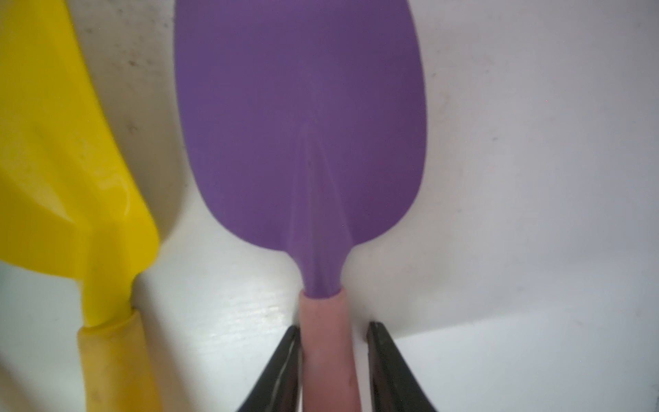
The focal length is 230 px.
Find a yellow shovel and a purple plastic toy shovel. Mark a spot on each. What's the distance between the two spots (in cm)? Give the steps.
Yellow shovel: at (79, 230), depth: about 8.0 cm
Purple plastic toy shovel: at (300, 76), depth: about 7.3 cm
Gap across the image: about 9.0 cm
Depth gap = 8.0 - 7.3 = 0.7 cm
Distance = sqrt(gap across the image^2 + depth gap^2) = sqrt(9.0^2 + 0.7^2) = 9.0 cm
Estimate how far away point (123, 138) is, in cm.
7.7
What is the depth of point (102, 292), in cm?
8.0
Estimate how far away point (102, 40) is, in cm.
7.1
